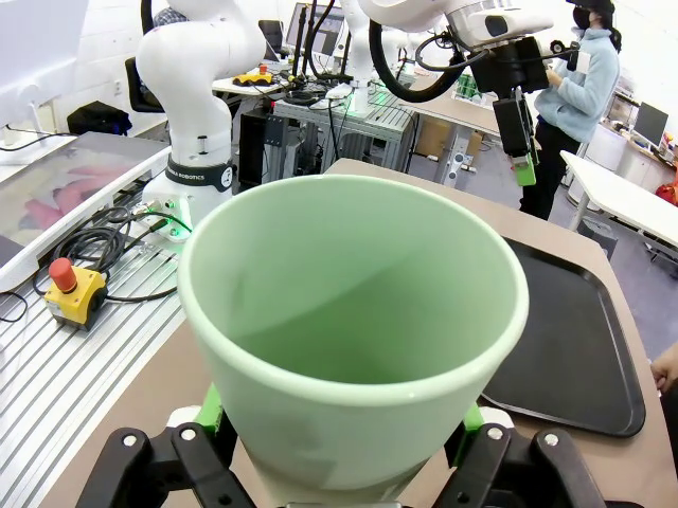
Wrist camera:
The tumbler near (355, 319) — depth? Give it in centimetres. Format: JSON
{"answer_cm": 13.9}
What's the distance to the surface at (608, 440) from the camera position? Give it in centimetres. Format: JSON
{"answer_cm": 31.4}
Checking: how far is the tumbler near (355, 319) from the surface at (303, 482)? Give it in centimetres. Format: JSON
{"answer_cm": 6.5}
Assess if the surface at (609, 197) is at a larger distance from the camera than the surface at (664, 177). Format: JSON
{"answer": false}
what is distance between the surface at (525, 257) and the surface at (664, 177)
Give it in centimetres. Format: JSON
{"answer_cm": 365.7}
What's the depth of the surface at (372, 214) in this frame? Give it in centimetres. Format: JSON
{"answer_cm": 11.8}
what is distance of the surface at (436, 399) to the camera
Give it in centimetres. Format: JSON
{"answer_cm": 6.0}
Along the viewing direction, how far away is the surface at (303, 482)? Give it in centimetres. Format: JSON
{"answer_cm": 8.6}
